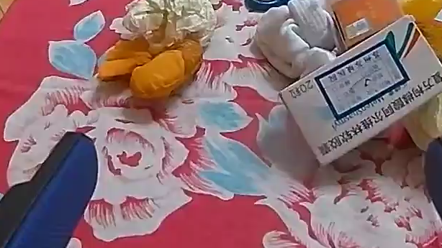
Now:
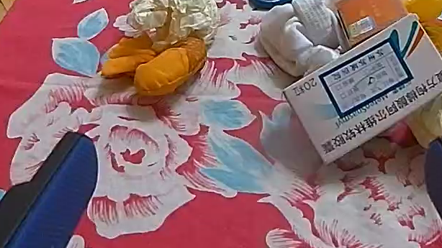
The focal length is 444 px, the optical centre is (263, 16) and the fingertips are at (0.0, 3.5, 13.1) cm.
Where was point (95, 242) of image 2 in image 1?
[92, 245]
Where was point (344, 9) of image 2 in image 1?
[340, 11]
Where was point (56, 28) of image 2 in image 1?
[53, 30]
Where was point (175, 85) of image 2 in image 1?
[171, 87]
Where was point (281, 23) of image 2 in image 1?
[277, 25]
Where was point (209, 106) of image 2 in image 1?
[205, 108]
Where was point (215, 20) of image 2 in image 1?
[211, 22]
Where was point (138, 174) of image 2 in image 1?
[135, 177]
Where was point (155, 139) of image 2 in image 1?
[152, 141]
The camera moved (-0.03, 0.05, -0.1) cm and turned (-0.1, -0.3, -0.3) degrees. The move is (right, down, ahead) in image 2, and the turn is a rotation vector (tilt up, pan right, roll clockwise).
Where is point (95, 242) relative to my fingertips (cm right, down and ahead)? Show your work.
Match in image 1: (92, 245)
Lens distortion: too large to triangulate
Depth ≈ 19.3 cm
Right of the camera ≈ -8.6 cm
Down from the camera ≈ 11.5 cm
Offset = (right, down, depth) − fingertips = (-8.6, 11.5, 19.3) − (0.0, 3.5, 13.1) = (-8.6, 8.0, 6.2) cm
Is that point where the fingertips would close? no
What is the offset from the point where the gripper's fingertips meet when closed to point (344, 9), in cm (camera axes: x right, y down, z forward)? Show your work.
Match in image 1: (340, 11)
Lens distortion: small
Corrected for the turn = (340, 11) rotated by (0.1, 0.3, 0.3) degrees = (342, 11)
Disparity in x = 342 − 344 = -2 px, too small to triangulate
Depth ≈ 29.9 cm
Right of the camera = (x − centre x) × depth ÷ focal length = (344 − 263) × 29.9 ÷ 444 = 5.5 cm
Down from the camera = (y − centre y) × depth ÷ focal length = (9 − 16) × 29.9 ÷ 444 = -0.5 cm
Offset = (right, down, depth) − fingertips = (5.5, -0.5, 29.9) − (0.0, 3.5, 13.1) = (5.5, -4.0, 16.8) cm
Is that point where the fingertips would close? no
